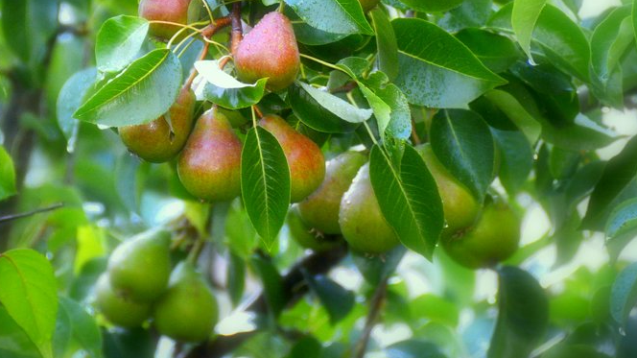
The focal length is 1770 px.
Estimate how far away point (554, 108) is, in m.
1.253
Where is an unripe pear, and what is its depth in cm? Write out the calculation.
Location: (211, 158)
Edges: (210, 202), (213, 106)
Size in pixels = √((213 - 210)² + (202 - 106)²) = 96 px
Physical size ≈ 5.8 cm
Distance from the camera = focal length × physical size / size in pixels = 1770 × 5.8 / 96 = 106.9 cm
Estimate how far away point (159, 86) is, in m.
1.033
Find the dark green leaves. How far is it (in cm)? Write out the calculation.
Location: (265, 183)
Edges: (259, 127), (271, 245)
Size in pixels = √((271 - 259)² + (245 - 127)²) = 119 px
Physical size ≈ 7.1 cm
Distance from the camera = focal length × physical size / size in pixels = 1770 × 7.1 / 119 = 105.6 cm
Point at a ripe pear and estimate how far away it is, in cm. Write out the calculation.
Location: (450, 196)
Edges: (426, 144), (464, 229)
Size in pixels = √((464 - 426)² + (229 - 144)²) = 93 px
Physical size ≈ 6.4 cm
Distance from the camera = focal length × physical size / size in pixels = 1770 × 6.4 / 93 = 121.8 cm
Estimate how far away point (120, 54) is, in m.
1.049
